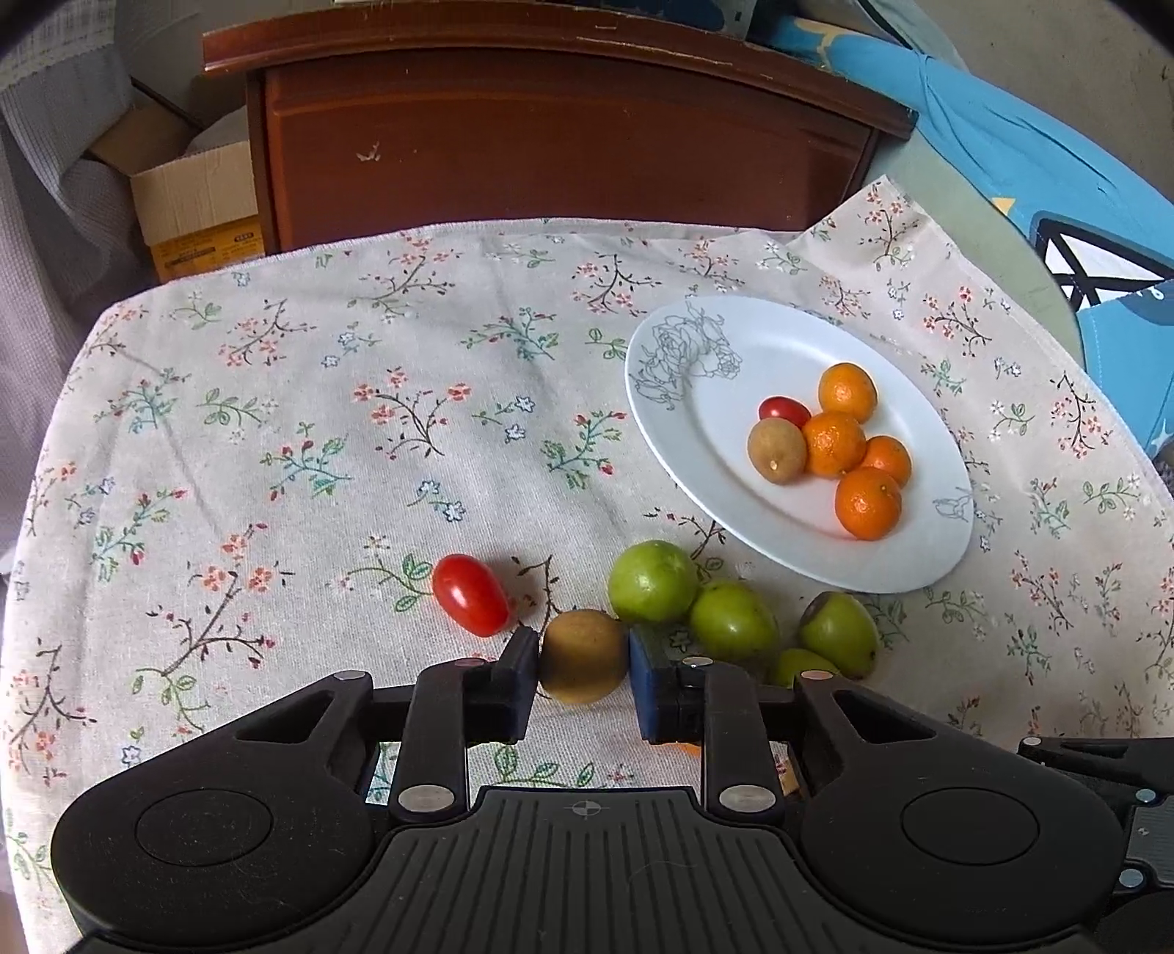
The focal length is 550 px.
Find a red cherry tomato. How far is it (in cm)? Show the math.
Position in the image: (472, 595)
Endpoints: (442, 558), (500, 631)
Span in the image = sqrt((500 - 442)^2 + (631 - 558)^2) = 93 px
True span: about 3.1 cm
Distance = focal length * true span / span in the image = 550 * 3.1 / 93 = 18.3 cm
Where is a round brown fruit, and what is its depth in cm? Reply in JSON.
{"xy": [584, 646], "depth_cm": 14.2}
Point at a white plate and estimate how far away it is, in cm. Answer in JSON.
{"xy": [661, 353], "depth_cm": 26.8}
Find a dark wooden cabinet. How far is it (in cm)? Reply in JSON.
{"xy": [551, 147], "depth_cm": 29.2}
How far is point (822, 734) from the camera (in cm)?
7.5
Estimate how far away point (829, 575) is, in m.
0.201
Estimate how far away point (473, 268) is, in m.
0.299
